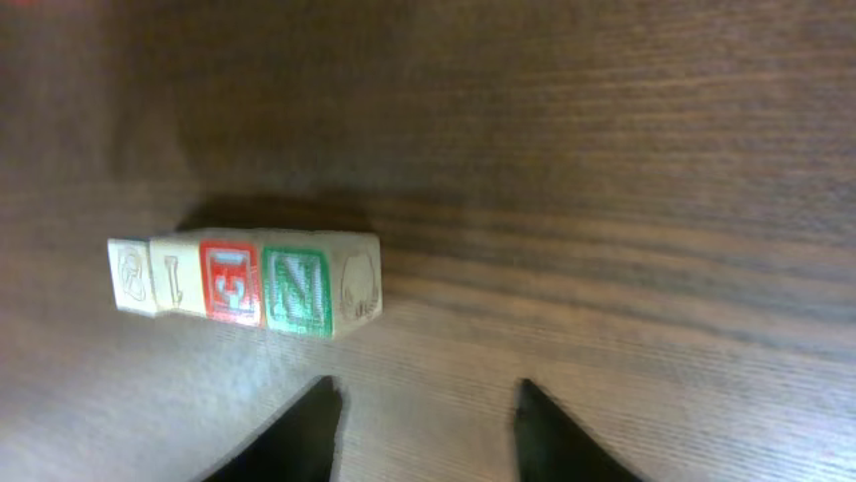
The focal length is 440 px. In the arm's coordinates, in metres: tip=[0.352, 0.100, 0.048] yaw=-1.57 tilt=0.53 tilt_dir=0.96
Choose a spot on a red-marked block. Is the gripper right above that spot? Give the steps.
Red-marked block: at (228, 259)
Going straight down, the gripper lands at: (498, 322)
Error right in the image ≈ -0.091 m
Error up in the image ≈ 0.019 m
Image right, in the arm's axes = (cos(yaw), sin(yaw)) = (cos(-1.57), sin(-1.57)) = (0.001, -1.000)
Image up, in the arm's axes = (-sin(yaw), cos(yaw)) = (1.000, 0.001)
Move = error right · image right + error up · image up = -0.091 · (0.001, -1.000) + 0.019 · (1.000, 0.001) = (0.019, 0.091) m
New position = tip + move = (0.352, 0.100) + (0.019, 0.091) = (0.371, 0.191) m
Distance to move = √(0.019² + 0.091²) = 0.093 m
Lined up (within 0.02 m)? 0.093 ≥ 0.02, so no
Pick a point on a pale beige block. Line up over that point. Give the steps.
Pale beige block: at (126, 249)
Going straight down, the gripper lands at: (498, 322)
Error right in the image ≈ -0.153 m
Error up in the image ≈ 0.018 m
Image right, in the arm's axes = (cos(yaw), sin(yaw)) = (cos(-1.57), sin(-1.57)) = (0.001, -1.000)
Image up, in the arm's axes = (-sin(yaw), cos(yaw)) = (1.000, 0.001)
Move = error right · image right + error up · image up = -0.153 · (0.001, -1.000) + 0.018 · (1.000, 0.001) = (0.018, 0.153) m
New position = tip + move = (0.352, 0.100) + (0.018, 0.153) = (0.370, 0.253) m
Distance to move = √(0.018² + 0.153²) = 0.154 m
Lined up to begin with (within 0.02 m)? 0.154 ≥ 0.02, so no
